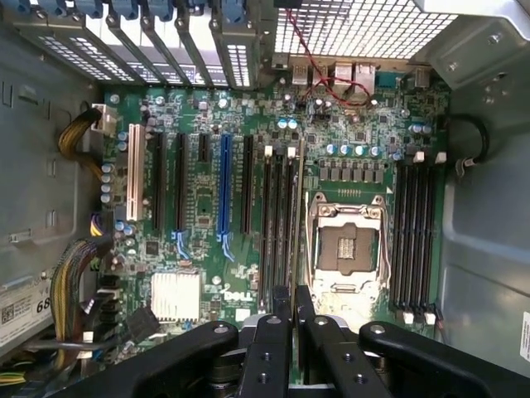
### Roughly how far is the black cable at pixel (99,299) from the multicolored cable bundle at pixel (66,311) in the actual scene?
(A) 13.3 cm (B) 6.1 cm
(B)

